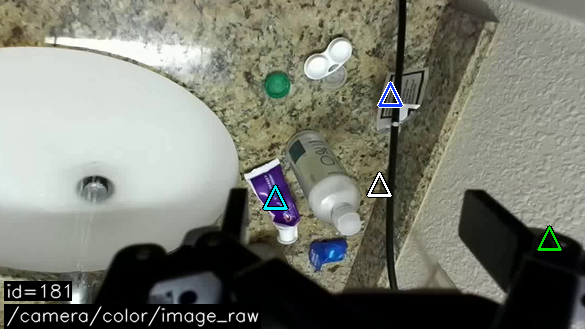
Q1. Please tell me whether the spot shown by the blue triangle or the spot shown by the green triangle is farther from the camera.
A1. the spot shown by the blue triangle

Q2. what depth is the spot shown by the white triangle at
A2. 64.1 cm

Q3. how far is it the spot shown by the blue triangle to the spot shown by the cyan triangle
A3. 21.7 cm

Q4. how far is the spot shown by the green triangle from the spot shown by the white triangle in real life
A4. 52.4 cm

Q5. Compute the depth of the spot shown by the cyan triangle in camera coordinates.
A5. 57.0 cm

